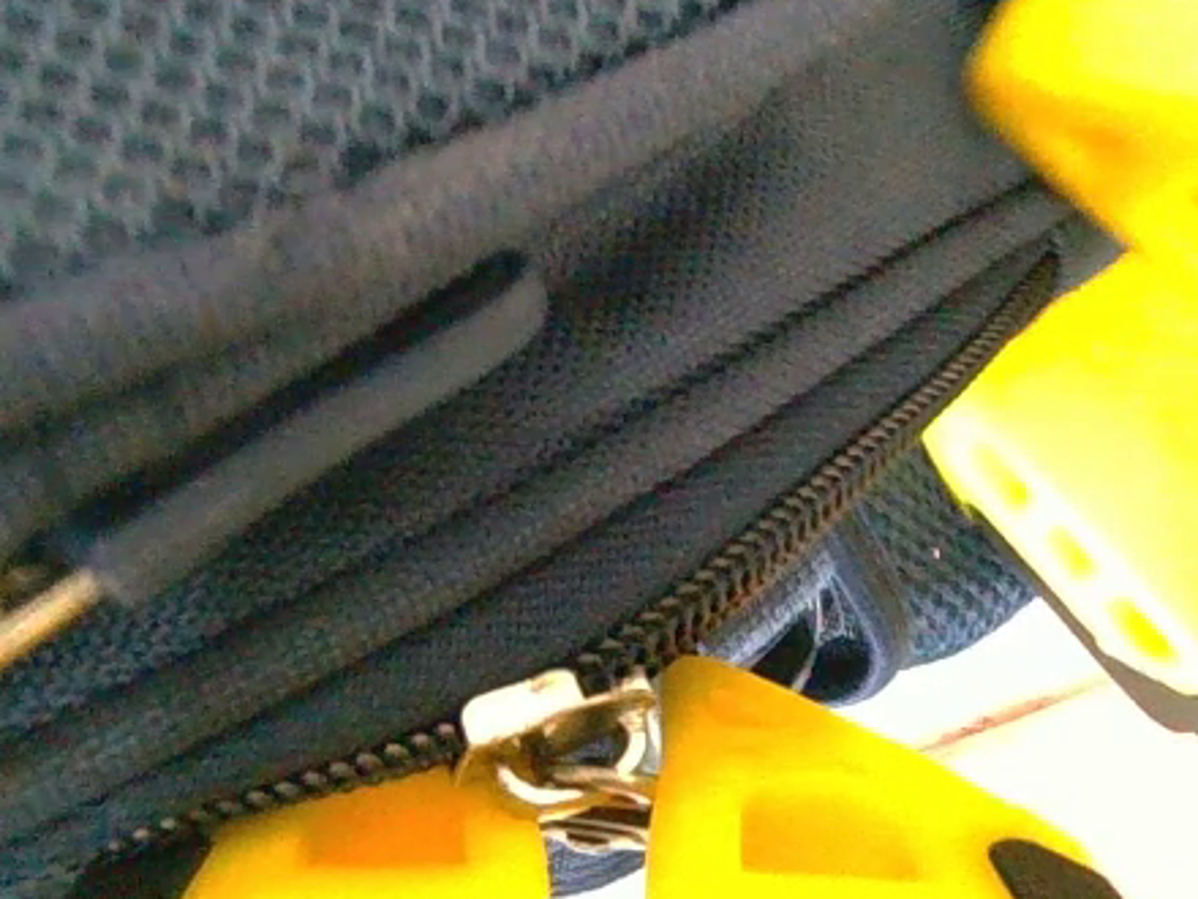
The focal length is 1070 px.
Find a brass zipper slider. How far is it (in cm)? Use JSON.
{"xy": [564, 755], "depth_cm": 7.3}
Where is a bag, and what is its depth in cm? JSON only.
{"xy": [363, 224], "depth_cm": 5.7}
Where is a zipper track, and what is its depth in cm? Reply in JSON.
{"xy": [660, 633], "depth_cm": 7.5}
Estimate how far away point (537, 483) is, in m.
0.07
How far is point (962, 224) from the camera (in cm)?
8.5
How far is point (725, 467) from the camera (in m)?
0.08
